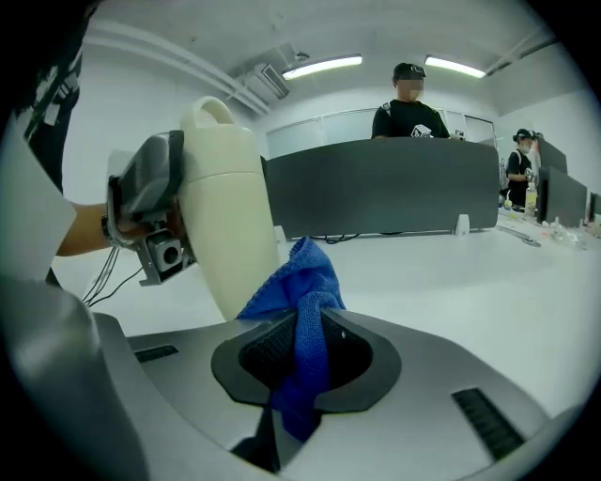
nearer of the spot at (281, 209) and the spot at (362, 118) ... the spot at (281, 209)
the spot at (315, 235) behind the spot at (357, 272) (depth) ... 17.9 cm
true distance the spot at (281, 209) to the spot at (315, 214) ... 10.9 cm
